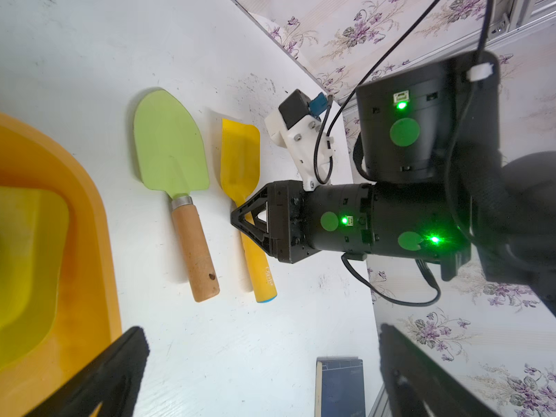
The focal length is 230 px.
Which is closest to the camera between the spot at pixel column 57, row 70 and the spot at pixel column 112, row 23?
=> spot at pixel column 57, row 70
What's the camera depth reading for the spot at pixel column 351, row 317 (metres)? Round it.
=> 0.52
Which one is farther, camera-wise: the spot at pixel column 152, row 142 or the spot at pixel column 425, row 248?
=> spot at pixel column 152, row 142
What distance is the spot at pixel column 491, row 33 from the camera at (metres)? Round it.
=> 0.56
